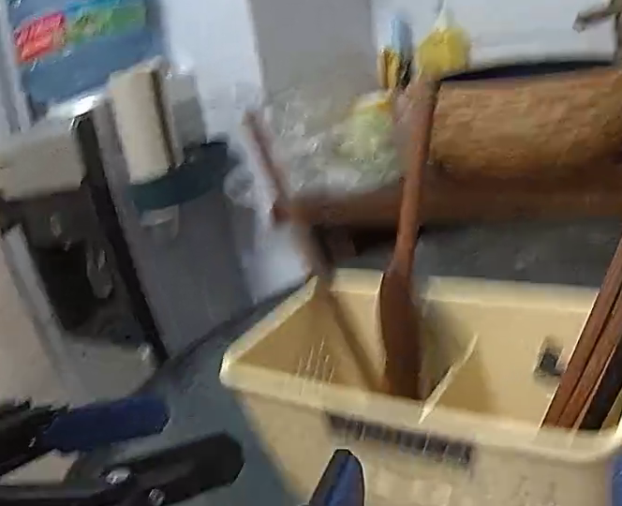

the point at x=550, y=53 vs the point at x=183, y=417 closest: point at x=183, y=417
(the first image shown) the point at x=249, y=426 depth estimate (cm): 43.5
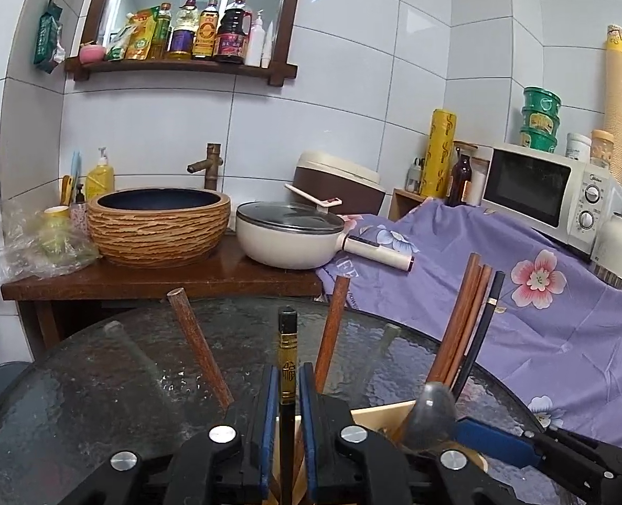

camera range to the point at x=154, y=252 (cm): 65.1
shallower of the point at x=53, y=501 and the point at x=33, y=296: point at x=53, y=501
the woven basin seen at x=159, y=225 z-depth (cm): 62.5
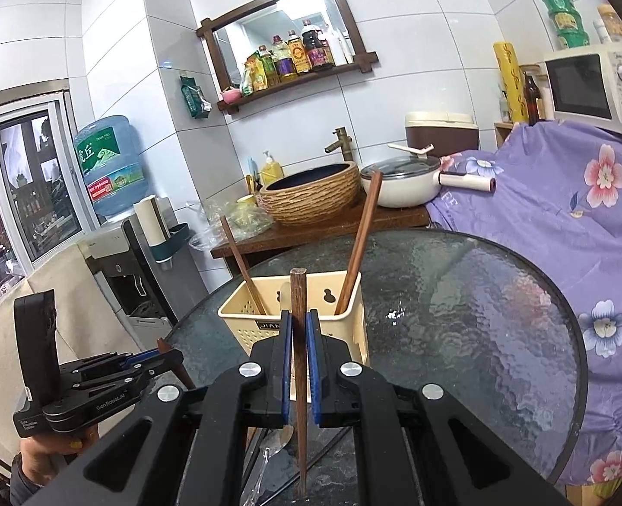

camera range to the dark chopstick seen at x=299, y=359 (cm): 12.3
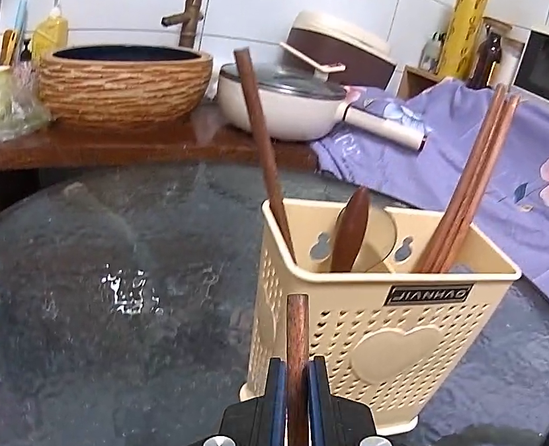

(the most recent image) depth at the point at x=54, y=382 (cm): 25.9
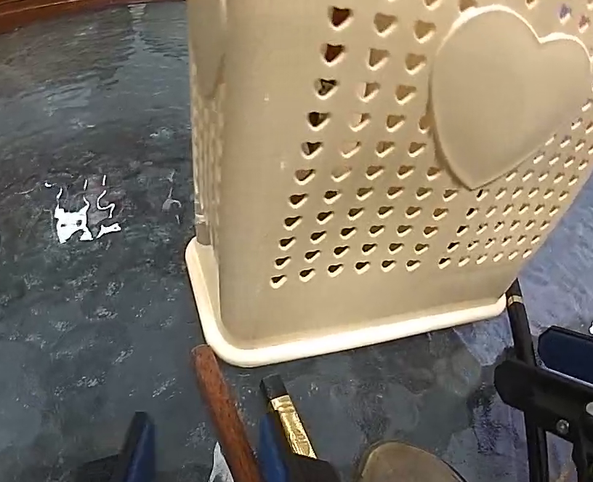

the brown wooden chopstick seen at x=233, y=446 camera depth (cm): 12.1
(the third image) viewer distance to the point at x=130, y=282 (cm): 92.3
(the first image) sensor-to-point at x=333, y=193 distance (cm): 94.0
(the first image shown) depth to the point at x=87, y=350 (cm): 109.5
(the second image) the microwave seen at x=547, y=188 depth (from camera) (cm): 75.4
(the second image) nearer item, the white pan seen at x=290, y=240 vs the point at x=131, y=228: point at x=131, y=228
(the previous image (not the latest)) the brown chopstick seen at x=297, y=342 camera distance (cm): 12.2
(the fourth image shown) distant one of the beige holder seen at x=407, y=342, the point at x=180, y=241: point at x=180, y=241
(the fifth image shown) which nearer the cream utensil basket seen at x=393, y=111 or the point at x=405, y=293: cream utensil basket seen at x=393, y=111
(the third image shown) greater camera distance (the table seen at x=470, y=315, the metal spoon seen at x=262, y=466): table
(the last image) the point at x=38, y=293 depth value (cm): 14.9
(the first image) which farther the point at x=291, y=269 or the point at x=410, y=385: point at x=291, y=269
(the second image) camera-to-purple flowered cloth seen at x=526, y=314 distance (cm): 66.7
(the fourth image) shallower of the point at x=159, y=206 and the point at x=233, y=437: point at x=233, y=437
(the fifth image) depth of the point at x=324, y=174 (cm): 9.7
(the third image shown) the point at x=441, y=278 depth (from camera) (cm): 46.1
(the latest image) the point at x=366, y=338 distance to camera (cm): 15.4
